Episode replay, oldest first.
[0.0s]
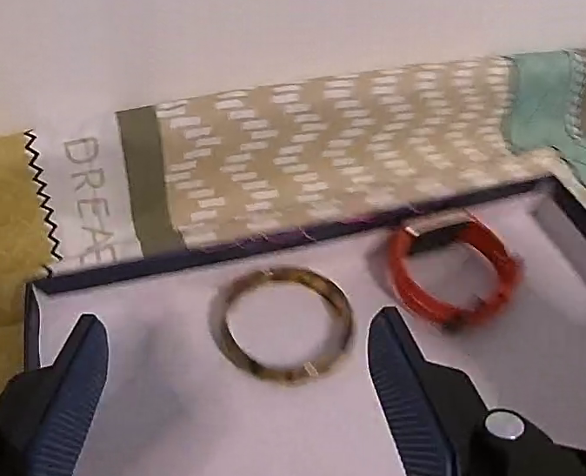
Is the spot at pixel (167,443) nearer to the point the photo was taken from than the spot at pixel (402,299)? Yes.
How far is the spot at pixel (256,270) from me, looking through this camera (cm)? 25.5 centimeters.
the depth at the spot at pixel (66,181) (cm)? 27.6 centimeters.
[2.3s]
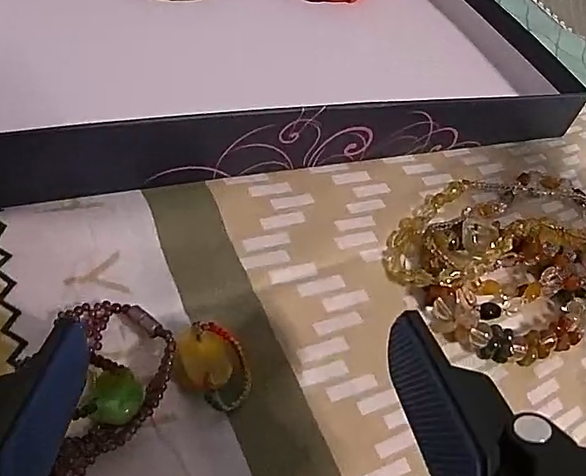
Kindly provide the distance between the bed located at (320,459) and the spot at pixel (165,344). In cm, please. 5.3 centimeters.
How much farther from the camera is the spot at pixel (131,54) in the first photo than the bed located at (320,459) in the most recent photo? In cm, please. 13.4 centimeters.
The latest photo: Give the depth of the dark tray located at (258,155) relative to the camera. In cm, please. 18.0 centimeters.
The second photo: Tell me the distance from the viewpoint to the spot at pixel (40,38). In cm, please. 20.2 centimeters.
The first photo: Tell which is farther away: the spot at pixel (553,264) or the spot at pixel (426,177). The spot at pixel (426,177).
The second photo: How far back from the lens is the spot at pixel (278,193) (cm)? 18.8 centimeters.
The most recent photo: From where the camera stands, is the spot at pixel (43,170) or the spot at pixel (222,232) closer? The spot at pixel (43,170).
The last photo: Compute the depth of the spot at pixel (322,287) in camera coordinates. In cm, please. 16.9 centimeters.
